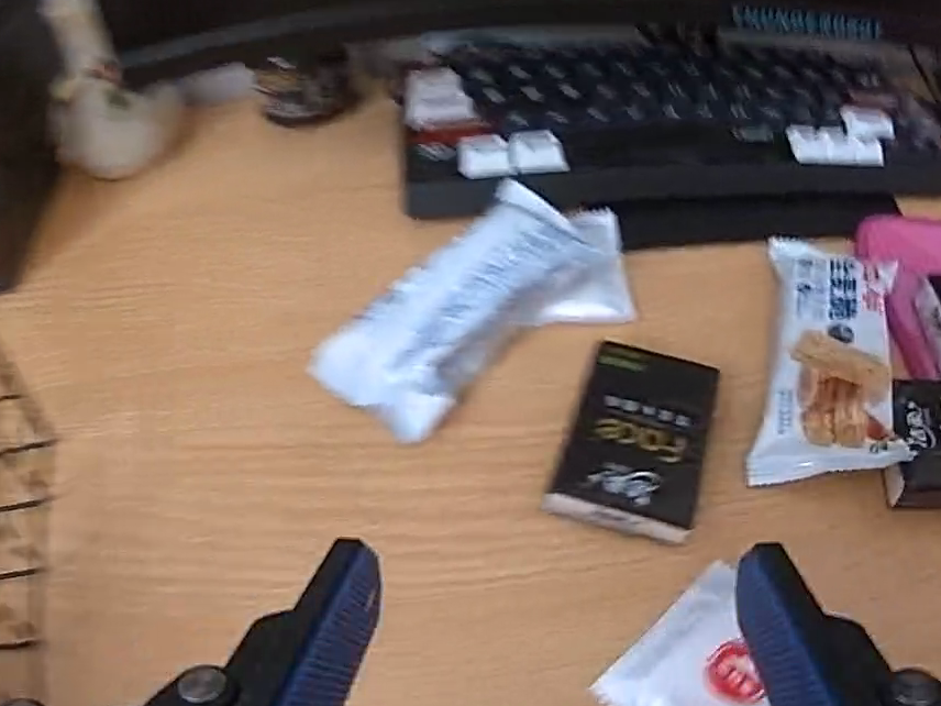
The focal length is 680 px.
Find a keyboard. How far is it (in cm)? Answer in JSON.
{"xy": [672, 131], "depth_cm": 31.1}
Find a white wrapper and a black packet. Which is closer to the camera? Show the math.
White wrapper: at (468, 308), depth: about 23.8 cm
Black packet: at (632, 441), depth: about 21.6 cm
Comparison: 21.6 < 23.8
Closer to the camera: black packet
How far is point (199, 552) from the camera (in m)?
0.206
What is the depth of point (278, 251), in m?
0.290
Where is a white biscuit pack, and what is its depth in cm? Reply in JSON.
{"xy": [827, 356], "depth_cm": 23.4}
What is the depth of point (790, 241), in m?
0.303
